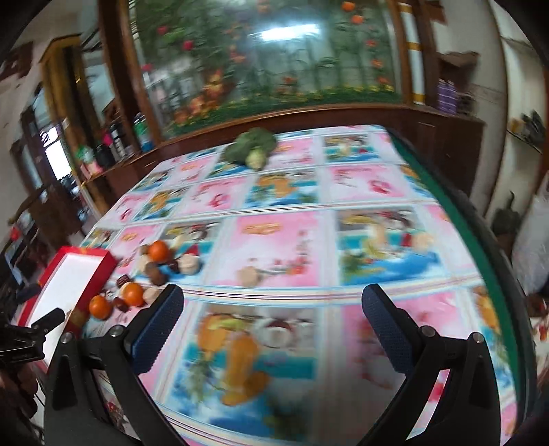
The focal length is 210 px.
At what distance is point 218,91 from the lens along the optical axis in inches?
44.71

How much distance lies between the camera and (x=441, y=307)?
0.144m

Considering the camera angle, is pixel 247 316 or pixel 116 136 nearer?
pixel 247 316

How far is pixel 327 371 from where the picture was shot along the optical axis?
0.136 m

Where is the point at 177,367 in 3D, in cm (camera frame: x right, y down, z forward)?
(-9.1, 13.6, 15.5)

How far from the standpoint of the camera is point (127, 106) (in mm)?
1192

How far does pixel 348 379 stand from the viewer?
12.6 centimetres

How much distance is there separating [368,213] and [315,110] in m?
1.061

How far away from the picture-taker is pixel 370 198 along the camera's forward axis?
11.79 inches

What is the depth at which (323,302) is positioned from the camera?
0.189 metres

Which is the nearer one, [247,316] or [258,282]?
[247,316]

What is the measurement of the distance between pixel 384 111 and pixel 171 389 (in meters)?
1.450

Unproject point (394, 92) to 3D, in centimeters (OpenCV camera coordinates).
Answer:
(76.7, -84.4, 96.5)

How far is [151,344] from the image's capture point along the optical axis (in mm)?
65

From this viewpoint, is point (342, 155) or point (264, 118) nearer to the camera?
point (342, 155)

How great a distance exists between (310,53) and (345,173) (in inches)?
44.34

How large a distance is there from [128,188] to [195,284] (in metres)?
1.683
